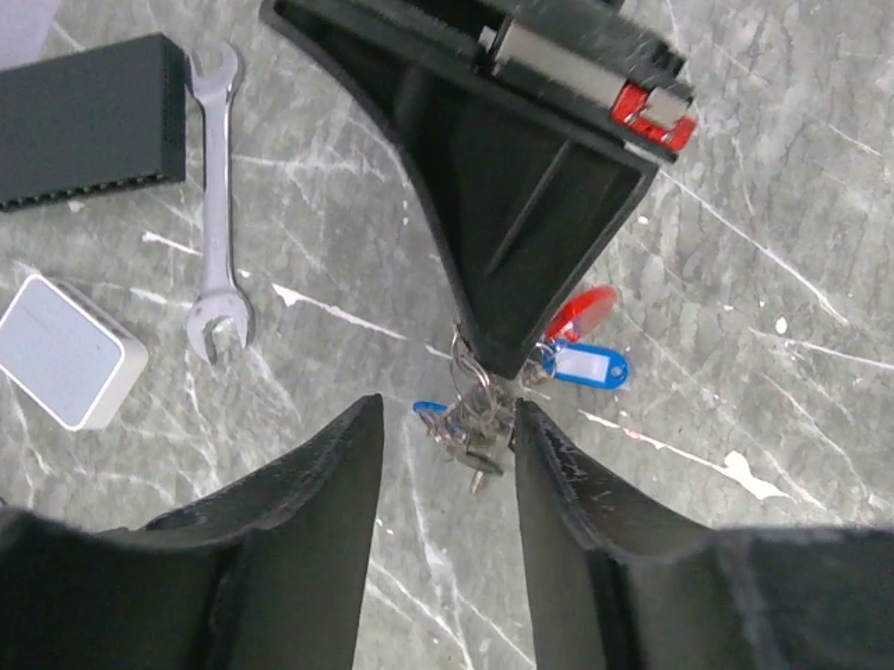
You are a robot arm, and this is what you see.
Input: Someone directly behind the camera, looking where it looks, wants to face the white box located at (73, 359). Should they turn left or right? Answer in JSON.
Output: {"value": "left"}
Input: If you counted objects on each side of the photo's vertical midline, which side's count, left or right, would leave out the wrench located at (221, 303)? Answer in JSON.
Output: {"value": "right"}
